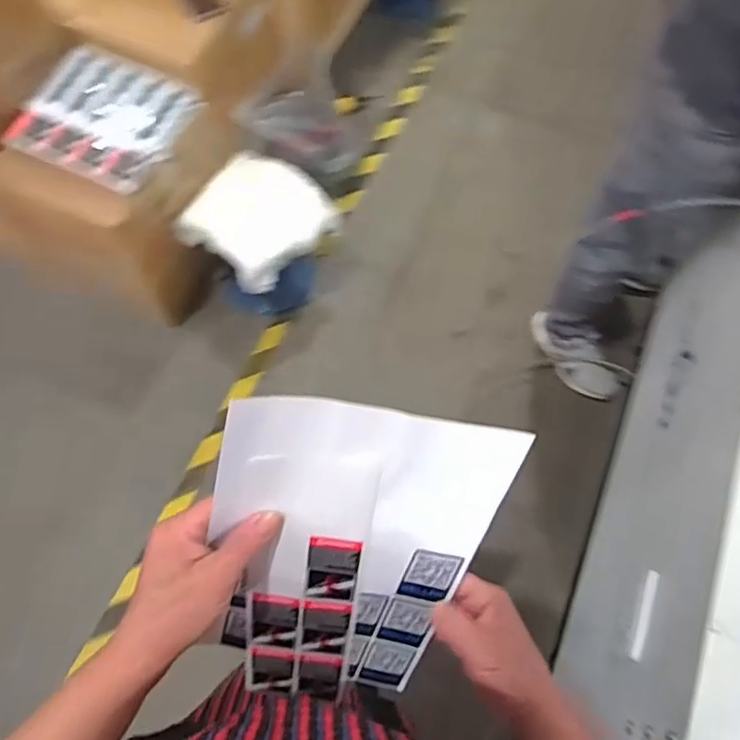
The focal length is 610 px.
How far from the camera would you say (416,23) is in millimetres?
2161

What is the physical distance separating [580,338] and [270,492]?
4.159ft

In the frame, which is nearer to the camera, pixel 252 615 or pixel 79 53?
pixel 252 615

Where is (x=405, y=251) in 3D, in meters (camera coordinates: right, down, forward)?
(0.100, -0.334, 1.728)

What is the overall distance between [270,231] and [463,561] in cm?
111.7

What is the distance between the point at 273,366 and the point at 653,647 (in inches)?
41.24

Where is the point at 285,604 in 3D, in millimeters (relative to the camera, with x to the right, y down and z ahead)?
(-60, 168, 439)

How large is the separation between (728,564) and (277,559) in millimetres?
529

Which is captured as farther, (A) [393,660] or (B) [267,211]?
(B) [267,211]

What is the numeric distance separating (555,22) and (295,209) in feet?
4.58

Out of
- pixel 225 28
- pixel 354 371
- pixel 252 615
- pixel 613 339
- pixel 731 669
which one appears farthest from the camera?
pixel 354 371

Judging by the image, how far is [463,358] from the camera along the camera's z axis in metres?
1.82

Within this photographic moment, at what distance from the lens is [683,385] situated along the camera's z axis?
105.1 cm

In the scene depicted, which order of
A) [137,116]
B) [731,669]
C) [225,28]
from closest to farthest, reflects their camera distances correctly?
[731,669], [137,116], [225,28]

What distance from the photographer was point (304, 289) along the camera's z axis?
1632mm

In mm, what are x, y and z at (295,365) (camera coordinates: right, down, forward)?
(-186, -10, 1539)

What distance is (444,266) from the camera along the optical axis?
178.5 centimetres

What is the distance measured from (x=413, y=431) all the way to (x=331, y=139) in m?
1.47

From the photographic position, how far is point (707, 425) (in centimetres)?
87.7

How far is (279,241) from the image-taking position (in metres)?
1.40

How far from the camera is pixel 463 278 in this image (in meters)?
1.78

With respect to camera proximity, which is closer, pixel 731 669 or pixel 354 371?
pixel 731 669

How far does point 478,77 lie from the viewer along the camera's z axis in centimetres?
214.8
